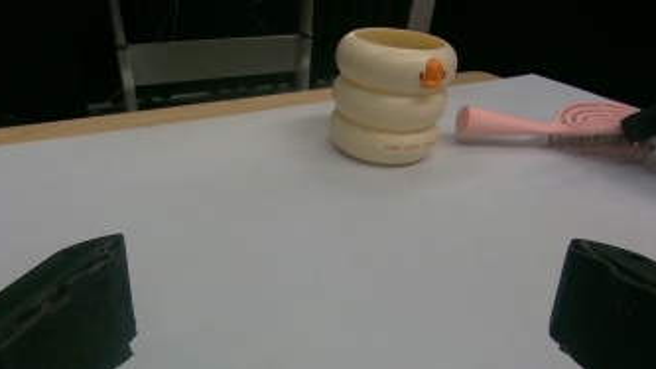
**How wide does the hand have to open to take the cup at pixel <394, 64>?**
9.6 cm

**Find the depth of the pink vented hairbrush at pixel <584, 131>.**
42.5 cm

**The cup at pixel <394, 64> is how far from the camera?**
33.2 cm

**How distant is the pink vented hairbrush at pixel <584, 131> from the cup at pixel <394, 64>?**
23.2 cm

